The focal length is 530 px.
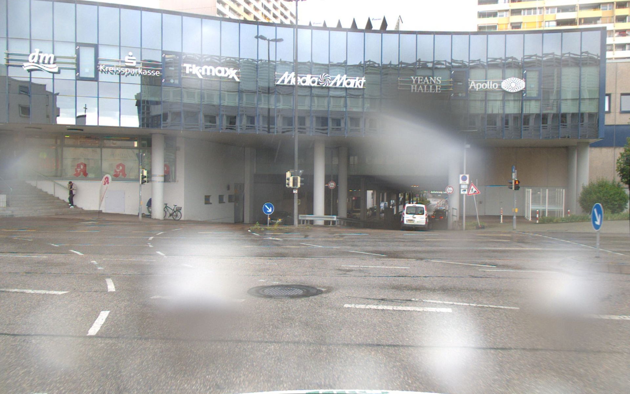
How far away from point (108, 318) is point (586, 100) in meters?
35.9

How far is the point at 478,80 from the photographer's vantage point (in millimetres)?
36274

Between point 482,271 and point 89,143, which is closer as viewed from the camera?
point 482,271

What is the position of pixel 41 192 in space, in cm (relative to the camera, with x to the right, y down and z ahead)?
(-1830, -8, 3485)

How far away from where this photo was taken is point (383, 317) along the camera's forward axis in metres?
6.77

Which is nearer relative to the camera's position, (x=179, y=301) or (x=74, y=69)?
(x=179, y=301)

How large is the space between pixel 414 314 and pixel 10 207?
31.5m

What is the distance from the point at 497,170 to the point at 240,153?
22.2 m

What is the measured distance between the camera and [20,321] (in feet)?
21.2

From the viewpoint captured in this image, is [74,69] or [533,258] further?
[74,69]

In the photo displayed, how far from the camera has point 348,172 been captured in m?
46.9

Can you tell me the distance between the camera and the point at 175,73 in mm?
32786

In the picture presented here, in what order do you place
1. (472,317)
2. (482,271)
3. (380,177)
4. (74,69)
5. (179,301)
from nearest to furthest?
1. (472,317)
2. (179,301)
3. (482,271)
4. (74,69)
5. (380,177)

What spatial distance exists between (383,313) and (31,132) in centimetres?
3502

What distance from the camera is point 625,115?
4103cm

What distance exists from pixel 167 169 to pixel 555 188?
30176 mm

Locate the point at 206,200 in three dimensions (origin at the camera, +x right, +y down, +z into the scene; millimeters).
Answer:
(-8961, 533, 41748)

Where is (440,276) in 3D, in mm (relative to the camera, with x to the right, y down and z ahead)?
(2296, 1517, 10139)

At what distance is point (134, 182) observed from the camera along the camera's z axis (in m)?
36.8

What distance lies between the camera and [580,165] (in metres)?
38.1

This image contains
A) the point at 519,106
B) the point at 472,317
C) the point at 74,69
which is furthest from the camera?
the point at 519,106

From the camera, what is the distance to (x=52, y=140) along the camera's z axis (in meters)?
37.5

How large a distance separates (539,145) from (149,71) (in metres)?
30.2
